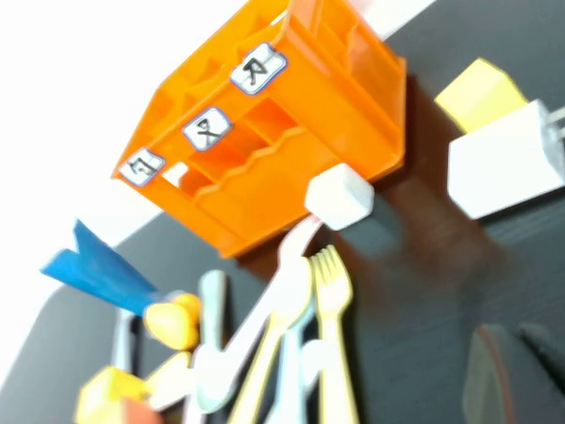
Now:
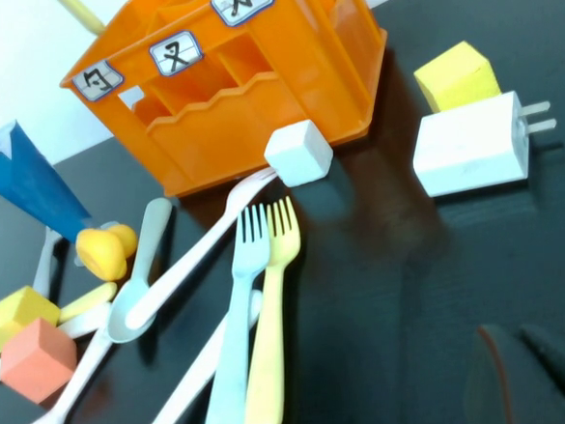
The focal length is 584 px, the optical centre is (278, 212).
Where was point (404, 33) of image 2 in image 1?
[422, 57]
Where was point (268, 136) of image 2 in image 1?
[306, 186]
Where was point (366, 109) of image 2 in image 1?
[397, 141]
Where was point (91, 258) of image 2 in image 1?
[161, 330]
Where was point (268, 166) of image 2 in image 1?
[311, 214]
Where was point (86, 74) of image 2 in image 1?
[131, 164]
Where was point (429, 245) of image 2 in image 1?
[481, 269]
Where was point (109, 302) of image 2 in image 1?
[188, 368]
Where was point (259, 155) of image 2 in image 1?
[301, 204]
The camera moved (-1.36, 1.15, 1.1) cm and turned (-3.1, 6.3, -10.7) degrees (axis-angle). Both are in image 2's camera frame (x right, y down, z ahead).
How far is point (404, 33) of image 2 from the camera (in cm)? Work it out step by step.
Match in image 1: (422, 57)
Lens distortion: small
Corrected for the turn = (422, 57) rotated by (3.1, -6.3, 10.7) degrees = (386, 50)
Parallax in x = 386 − 404 = -18 px
Pixels from centre = 386 − 278 = 108 px
Depth = (focal length × move right − pixels from centre × move ahead) ÷ parallax = (584 × (-1.36) − 108 × 1.1) ÷ (-18) = (-794.24 − 118.8) ÷ (-18) = -913.04 ÷ (-18) = 50.7 cm
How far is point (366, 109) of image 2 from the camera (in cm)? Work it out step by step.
Match in image 1: (397, 141)
Lens distortion: small
Corrected for the turn = (397, 141) rotated by (3.1, -6.3, 10.7) degrees = (346, 128)
Parallax in x = 346 − 366 = -20 px
Pixels from centre = 346 − 278 = 68 px
Depth = (focal length × move right − pixels from centre × move ahead) ÷ parallax = (584 × (-1.36) − 68 × 1.1) ÷ (-20) = (-794.24 − 74.8) ÷ (-20) = -869.04 ÷ (-20) = 43.5 cm
